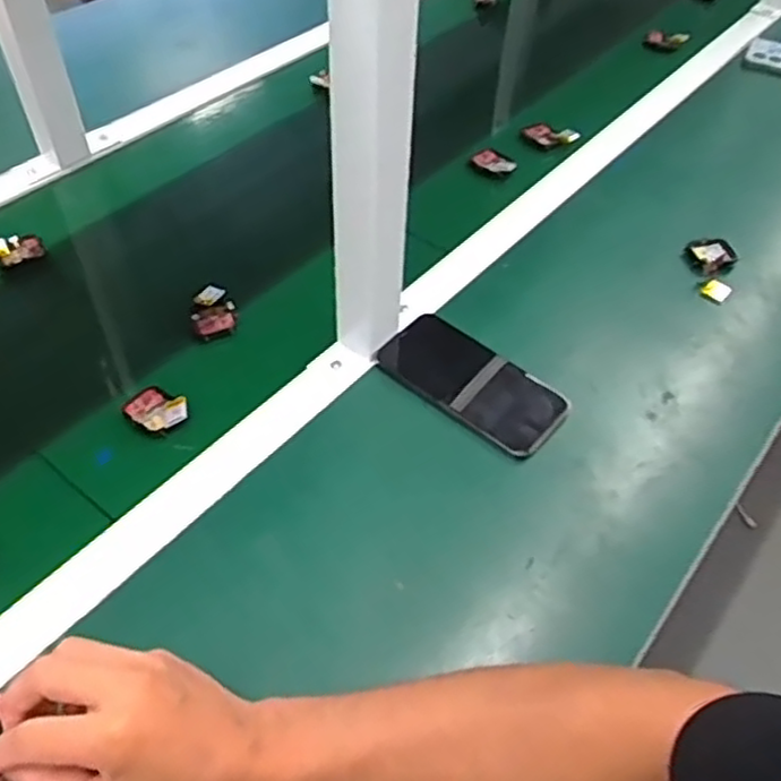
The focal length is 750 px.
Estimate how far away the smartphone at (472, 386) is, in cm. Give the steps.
Edges: (396, 334), (551, 434)
Physical span across the line of sight ~ 15.7 cm
Span in pixels = sqrt((551 - 396)**2 + (434 - 334)**2) = 184 px
Distance = focal length * physical span / span in pixels = 750 * 15.7 / 184 = 64.0 cm
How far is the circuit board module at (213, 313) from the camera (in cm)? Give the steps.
Edges: (210, 284), (210, 340)
Physical span across the line of sight ~ 5.1 cm
Span in pixels = 340 - 284 = 56 px
Distance = focal length * physical span / span in pixels = 750 * 5.1 / 56 = 68.3 cm
